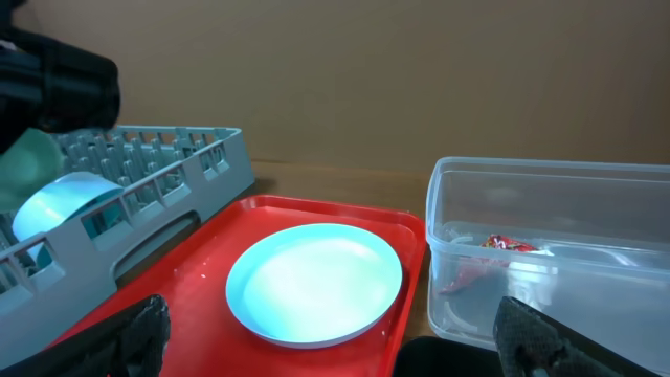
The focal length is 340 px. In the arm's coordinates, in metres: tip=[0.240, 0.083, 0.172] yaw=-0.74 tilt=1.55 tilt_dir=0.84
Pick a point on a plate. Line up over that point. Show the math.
Plate: at (313, 282)
Spot straight below the gripper: below the picture
Error right in the picture ≈ -0.036 m
Error up in the picture ≈ 0.219 m
Picture right, in the arm's axes = (cos(yaw), sin(yaw)) = (cos(-0.74), sin(-0.74)) = (0.738, -0.674)
Picture up, in the arm's axes = (-sin(yaw), cos(yaw)) = (0.674, 0.738)
Move = error right * picture right + error up * picture up = -0.036 * (0.738, -0.674) + 0.219 * (0.674, 0.738) = (0.121, 0.186) m
New position = tip + move = (0.240, 0.083) + (0.121, 0.186) = (0.361, 0.269) m
Distance to move = sqrt(0.121^2 + 0.186^2) = 0.222 m
Already lined up (within 0.02 m)? 0.222 >= 0.02, so no
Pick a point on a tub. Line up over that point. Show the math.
Tub: at (544, 241)
Spot straight below the gripper: below the picture
Error right in the picture ≈ 0.236 m
Error up in the picture ≈ 0.263 m
Picture right, in the arm's axes = (cos(yaw), sin(yaw)) = (cos(-0.74), sin(-0.74)) = (0.738, -0.674)
Picture up, in the arm's axes = (-sin(yaw), cos(yaw)) = (0.674, 0.738)
Move = error right * picture right + error up * picture up = 0.236 * (0.738, -0.674) + 0.263 * (0.674, 0.738) = (0.351, 0.035) m
New position = tip + move = (0.240, 0.083) + (0.351, 0.035) = (0.591, 0.118) m
Distance to move = sqrt(0.351^2 + 0.035^2) = 0.353 m
Already lined up (within 0.02 m)? 0.353 >= 0.02, so no
